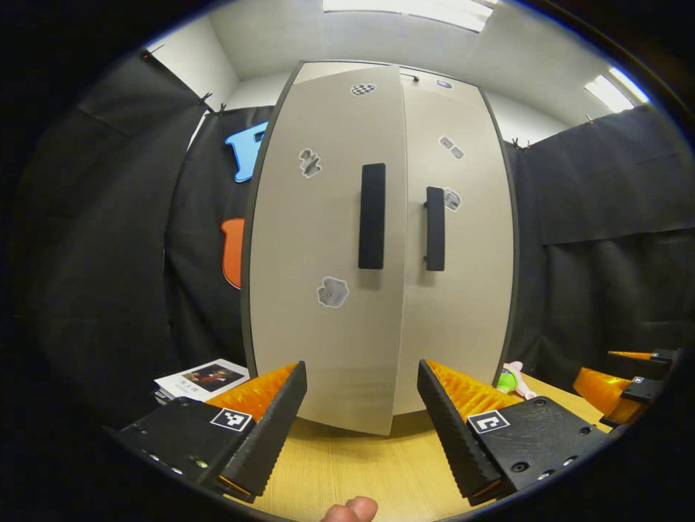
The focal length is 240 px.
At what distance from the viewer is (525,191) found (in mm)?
765

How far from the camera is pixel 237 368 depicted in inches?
21.62

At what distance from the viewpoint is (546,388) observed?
38.7cm

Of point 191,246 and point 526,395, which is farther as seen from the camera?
point 191,246

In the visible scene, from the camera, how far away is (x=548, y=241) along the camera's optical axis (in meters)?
0.712

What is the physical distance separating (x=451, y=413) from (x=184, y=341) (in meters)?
0.952

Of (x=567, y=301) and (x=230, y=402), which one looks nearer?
(x=230, y=402)

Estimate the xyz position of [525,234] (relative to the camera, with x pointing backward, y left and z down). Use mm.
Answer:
(-733, -715, -127)

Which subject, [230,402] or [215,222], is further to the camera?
[215,222]

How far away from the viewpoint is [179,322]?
67.5cm

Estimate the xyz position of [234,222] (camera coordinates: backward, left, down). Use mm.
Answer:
(-759, 410, -158)

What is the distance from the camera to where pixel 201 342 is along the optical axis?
2.311ft

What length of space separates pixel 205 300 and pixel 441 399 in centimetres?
84.6

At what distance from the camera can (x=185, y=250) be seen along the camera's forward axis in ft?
2.316

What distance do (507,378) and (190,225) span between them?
116.8 cm

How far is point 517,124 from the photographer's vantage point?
0.918 meters

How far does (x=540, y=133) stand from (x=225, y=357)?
225.7 centimetres
